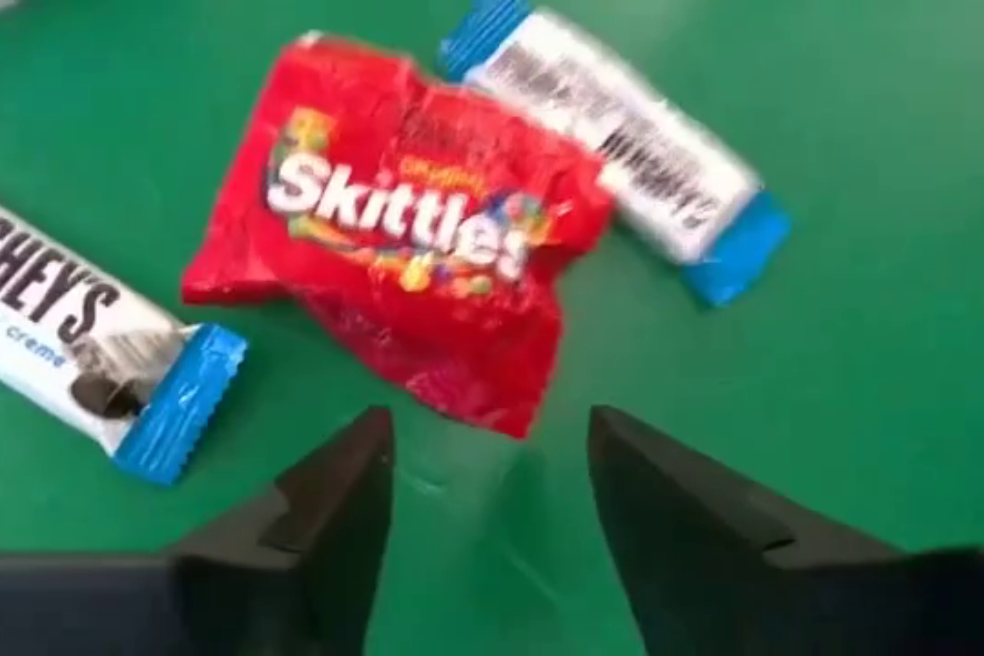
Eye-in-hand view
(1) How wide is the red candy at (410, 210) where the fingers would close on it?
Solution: roughly 7.2 centimeters
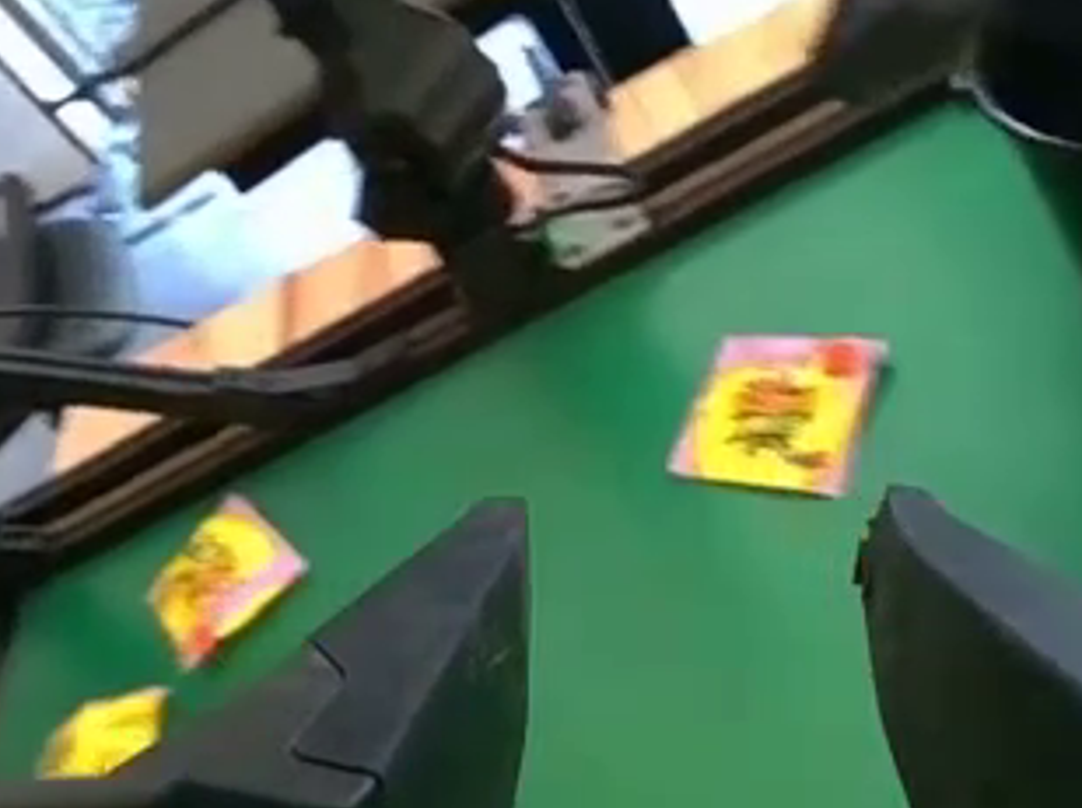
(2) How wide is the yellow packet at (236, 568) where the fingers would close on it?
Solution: roughly 7.4 centimeters
